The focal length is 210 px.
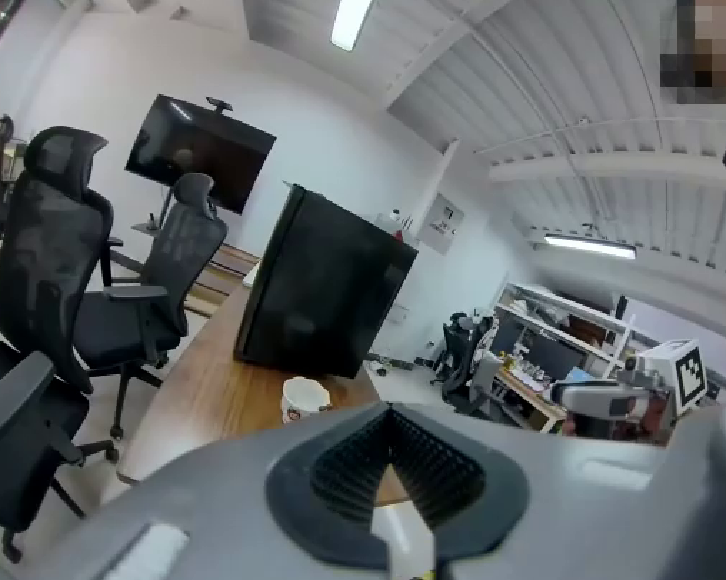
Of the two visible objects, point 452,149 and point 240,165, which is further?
point 452,149

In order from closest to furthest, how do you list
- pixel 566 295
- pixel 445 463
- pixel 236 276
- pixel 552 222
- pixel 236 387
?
pixel 445 463
pixel 236 387
pixel 236 276
pixel 552 222
pixel 566 295

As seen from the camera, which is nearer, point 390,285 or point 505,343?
point 390,285

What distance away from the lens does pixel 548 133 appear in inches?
49.61

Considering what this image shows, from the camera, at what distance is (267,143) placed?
1501mm

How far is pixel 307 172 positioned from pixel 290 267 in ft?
5.92

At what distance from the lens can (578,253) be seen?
7.938 ft

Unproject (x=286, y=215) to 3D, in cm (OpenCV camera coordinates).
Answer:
(-17.6, -17.2, 47.4)

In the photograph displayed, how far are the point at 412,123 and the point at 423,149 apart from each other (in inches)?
12.66

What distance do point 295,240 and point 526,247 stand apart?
3.84m

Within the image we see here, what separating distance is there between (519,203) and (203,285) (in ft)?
13.17

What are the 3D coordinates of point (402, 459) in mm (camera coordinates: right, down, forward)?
(18, 84, 89)

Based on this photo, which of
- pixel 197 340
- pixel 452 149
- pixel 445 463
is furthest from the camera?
pixel 452 149

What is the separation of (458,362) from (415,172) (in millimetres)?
2267

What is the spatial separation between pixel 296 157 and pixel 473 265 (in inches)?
95.51

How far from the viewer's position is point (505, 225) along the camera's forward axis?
267.3 centimetres

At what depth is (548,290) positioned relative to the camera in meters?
2.97

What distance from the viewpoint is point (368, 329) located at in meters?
0.62

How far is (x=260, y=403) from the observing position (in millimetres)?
439

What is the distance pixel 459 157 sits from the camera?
2.15 metres

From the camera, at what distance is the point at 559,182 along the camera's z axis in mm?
1685

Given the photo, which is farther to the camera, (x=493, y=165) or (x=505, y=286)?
(x=505, y=286)

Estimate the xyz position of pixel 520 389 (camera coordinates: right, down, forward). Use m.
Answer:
(1.420, 0.902, 1.548)
